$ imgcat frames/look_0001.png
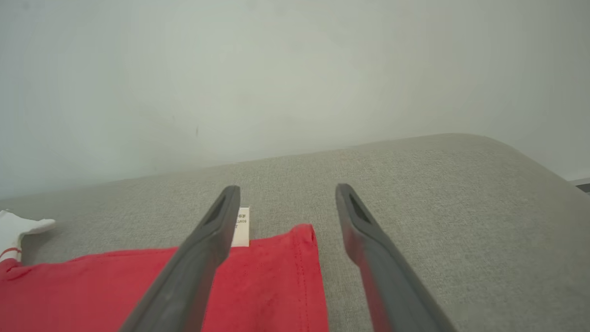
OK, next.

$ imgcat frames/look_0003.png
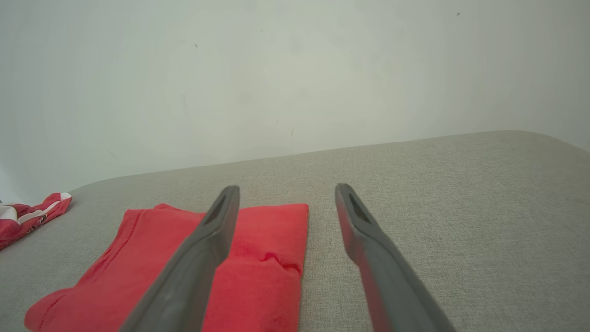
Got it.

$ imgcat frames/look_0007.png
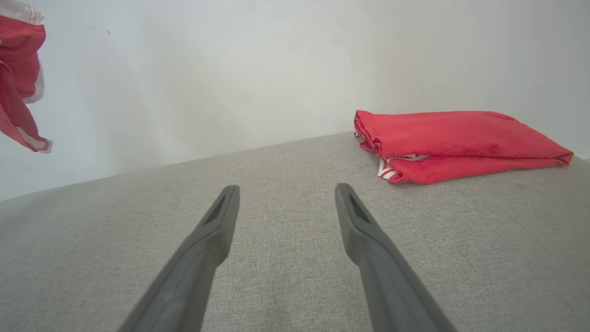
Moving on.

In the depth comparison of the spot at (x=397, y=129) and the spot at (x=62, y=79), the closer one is the spot at (x=397, y=129).
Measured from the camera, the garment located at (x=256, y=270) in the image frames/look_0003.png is 18.9 centimeters away.
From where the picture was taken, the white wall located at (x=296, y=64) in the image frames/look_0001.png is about 41.1 centimeters away.
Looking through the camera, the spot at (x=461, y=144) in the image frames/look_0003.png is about 39.1 centimeters away.
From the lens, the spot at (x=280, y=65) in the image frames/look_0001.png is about 41.1 centimeters away.
